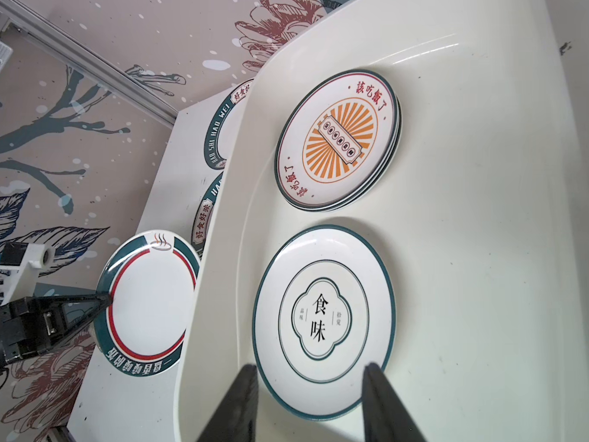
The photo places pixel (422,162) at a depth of 30.2 cm.
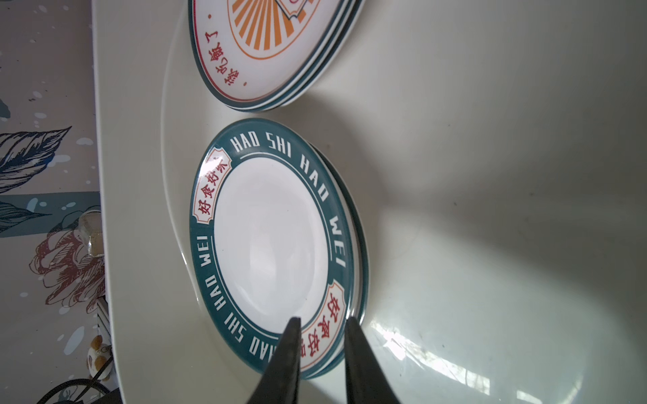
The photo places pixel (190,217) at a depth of 22.5 cm.
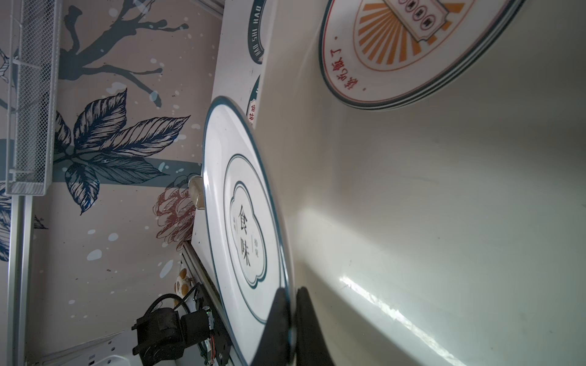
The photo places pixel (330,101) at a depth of 27.1 cm.
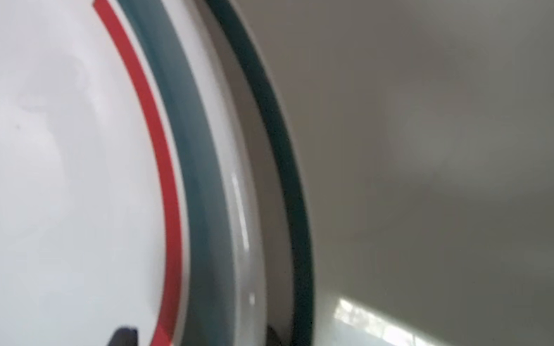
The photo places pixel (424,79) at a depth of 8.9 cm.
